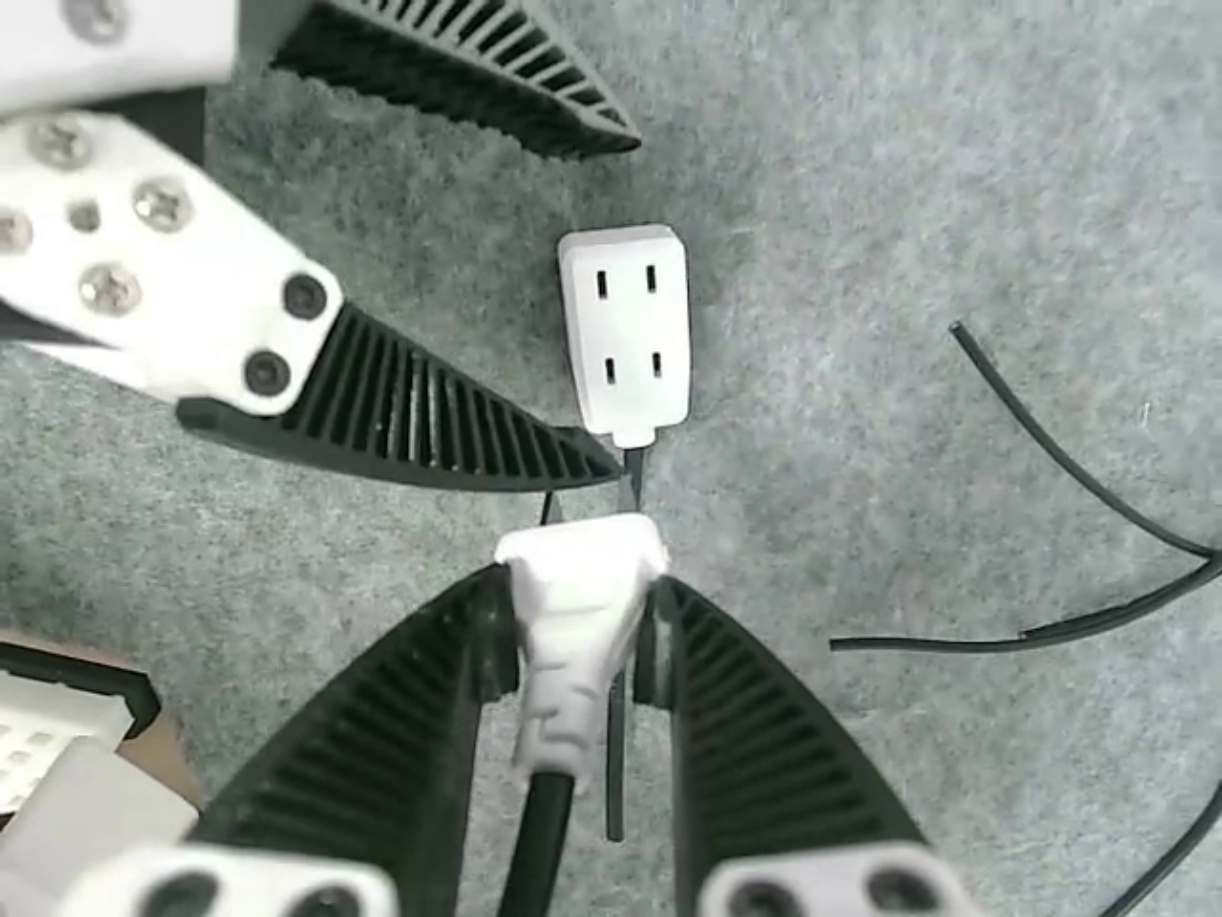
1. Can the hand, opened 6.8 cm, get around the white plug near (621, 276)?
yep
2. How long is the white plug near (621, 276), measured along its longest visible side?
The maximum extent of the white plug near (621, 276) is roughly 5.7 cm.
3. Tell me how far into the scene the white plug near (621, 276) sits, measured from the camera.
The depth of the white plug near (621, 276) is 20.4 cm.
